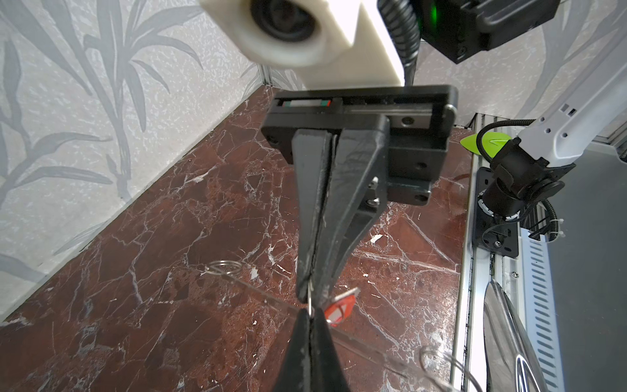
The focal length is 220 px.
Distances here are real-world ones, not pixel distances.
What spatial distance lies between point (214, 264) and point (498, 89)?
795mm

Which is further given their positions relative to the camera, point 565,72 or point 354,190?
point 565,72

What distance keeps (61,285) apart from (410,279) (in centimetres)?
66.1

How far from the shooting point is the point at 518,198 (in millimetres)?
378

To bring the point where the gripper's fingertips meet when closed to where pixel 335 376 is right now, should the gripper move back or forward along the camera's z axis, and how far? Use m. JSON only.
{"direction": "back", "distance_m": 0.033}

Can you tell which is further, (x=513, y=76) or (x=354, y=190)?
(x=513, y=76)

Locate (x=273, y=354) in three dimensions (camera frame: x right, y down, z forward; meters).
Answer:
(-0.061, 0.229, 0.338)

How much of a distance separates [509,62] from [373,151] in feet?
2.237

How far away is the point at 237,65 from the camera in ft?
2.463

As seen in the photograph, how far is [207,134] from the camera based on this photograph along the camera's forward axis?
2.200ft

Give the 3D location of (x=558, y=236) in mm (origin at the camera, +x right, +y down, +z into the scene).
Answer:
(460, 72, 411)

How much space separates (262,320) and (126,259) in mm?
315

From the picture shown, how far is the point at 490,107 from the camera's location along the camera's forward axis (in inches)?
24.15

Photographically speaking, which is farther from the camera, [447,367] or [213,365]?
[213,365]

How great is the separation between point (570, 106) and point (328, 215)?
38.0cm

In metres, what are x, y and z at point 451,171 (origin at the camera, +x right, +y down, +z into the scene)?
(0.328, -0.053, 0.521)

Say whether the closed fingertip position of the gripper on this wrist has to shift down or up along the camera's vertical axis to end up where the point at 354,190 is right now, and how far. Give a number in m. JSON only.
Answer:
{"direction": "up", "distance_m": 0.053}

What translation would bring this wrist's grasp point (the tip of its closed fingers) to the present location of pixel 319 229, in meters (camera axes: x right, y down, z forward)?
(0.004, -0.036, 0.011)

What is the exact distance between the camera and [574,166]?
1.035 feet

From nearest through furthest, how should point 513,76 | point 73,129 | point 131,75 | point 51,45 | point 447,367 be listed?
point 447,367 → point 51,45 → point 73,129 → point 131,75 → point 513,76

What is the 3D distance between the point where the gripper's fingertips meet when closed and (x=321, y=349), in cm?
2.6

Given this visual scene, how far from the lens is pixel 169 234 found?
0.475 metres

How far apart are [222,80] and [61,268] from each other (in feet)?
1.959

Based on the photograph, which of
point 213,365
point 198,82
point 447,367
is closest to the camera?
point 447,367

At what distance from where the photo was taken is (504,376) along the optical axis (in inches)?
11.58

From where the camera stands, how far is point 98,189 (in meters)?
0.501

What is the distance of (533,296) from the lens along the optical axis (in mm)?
358
